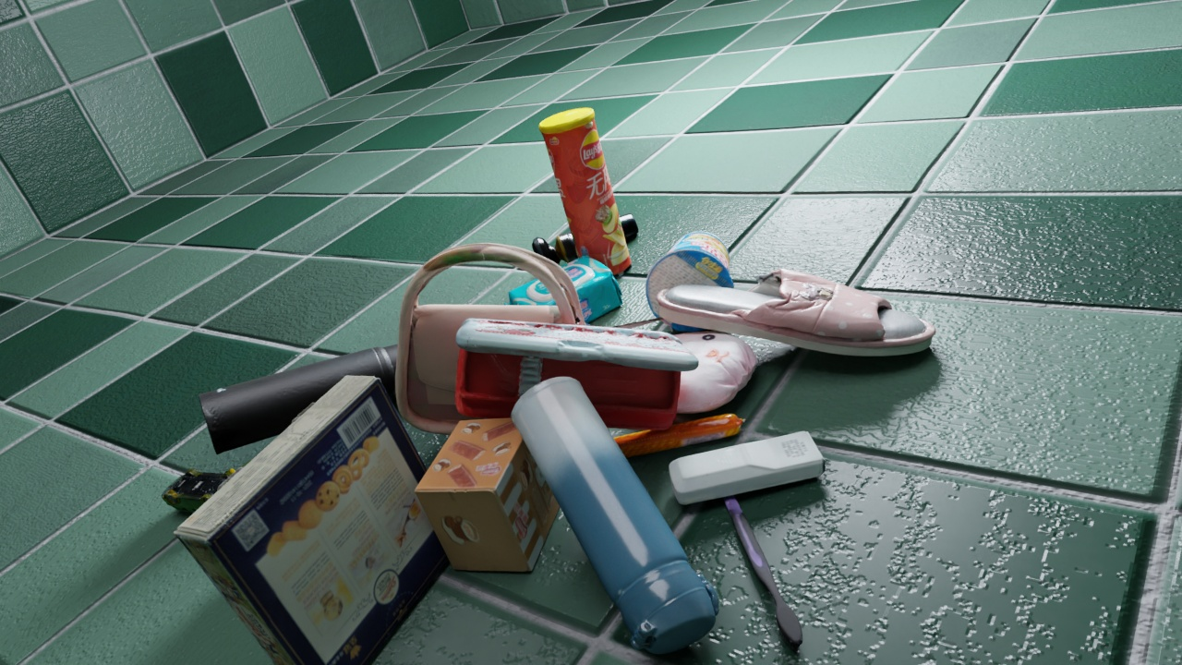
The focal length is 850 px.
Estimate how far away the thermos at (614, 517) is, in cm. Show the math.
Edges: (546, 379), (691, 644)
Physical size across the line of sight ≈ 22.6 cm
Apparent size = √((691 − 546)² + (644 − 379)²) = 302 px
Depth = focal length × physical size ÷ apparent size = 850 × 22.6 ÷ 302 = 63.6 cm
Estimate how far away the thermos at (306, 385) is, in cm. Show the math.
Edges: (206, 423), (395, 366)
Physical size across the line of sight ≈ 22.6 cm
Apparent size = √((395 − 206)² + (423 − 366)²) = 197 px
Depth = focal length × physical size ÷ apparent size = 850 × 22.6 ÷ 197 = 97.5 cm
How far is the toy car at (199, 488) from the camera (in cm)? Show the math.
Edges: (184, 513), (234, 468)
Physical size across the line of sight ≈ 7.2 cm
Apparent size = √((234 − 184)² + (513 − 468)²) = 67 px
Depth = focal length × physical size ÷ apparent size = 850 × 7.2 ÷ 67 = 91.3 cm
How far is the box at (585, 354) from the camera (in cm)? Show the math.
Edges: (458, 350), (697, 367)
Physical size across the line of sight ≈ 20.6 cm
Apparent size = √((697 − 458)² + (367 − 350)²) = 240 px
Depth = focal length × physical size ÷ apparent size = 850 × 20.6 ÷ 240 = 73.0 cm
